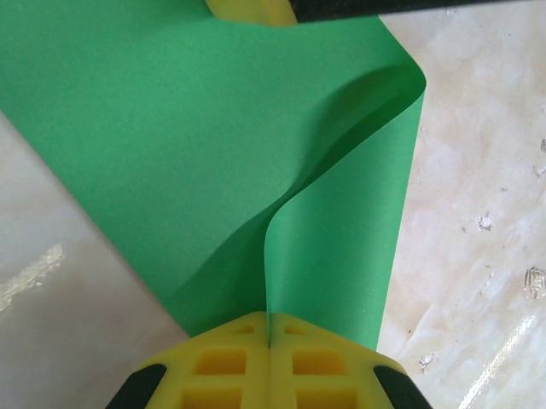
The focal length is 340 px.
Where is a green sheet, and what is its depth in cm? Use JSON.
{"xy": [223, 148], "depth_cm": 8.8}
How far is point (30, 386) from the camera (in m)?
0.08
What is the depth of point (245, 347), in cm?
7.0
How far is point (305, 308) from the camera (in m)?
0.10
